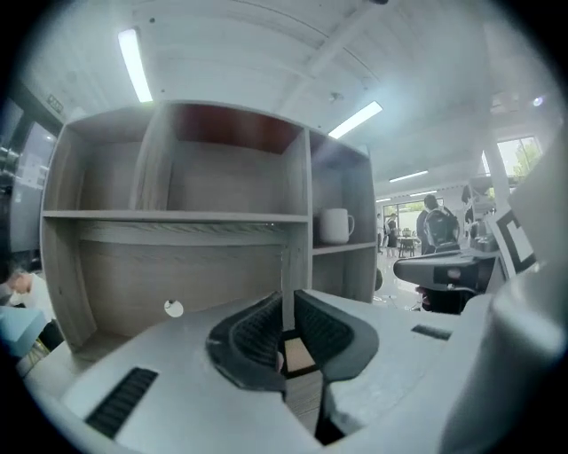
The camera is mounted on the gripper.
Straight-line distance, point 242,222 to point 248,246? Give it in cm. Reply in plain English.
=> The distance from point 242,222 to point 248,246 is 11.8 centimeters.
Point 234,263 and point 396,246: distance? Give it in cm. Reply in plain English.
=> The actual distance between point 234,263 and point 396,246 is close to 508.4 centimeters.
What's the depth to point 248,246? Give it in cm. Reply in plain English.
=> The distance from the camera to point 248,246 is 34.0 centimeters.
Is point 234,263 or is point 396,246 the farther one from the camera? Reply in plain English.
=> Out of point 234,263 and point 396,246, the one further from the camera is point 396,246.
Please tell me the depth of point 235,261 as seen from the camera. Give it in cm. Reply in plain English.
=> The camera sees point 235,261 at a depth of 32.5 centimeters.
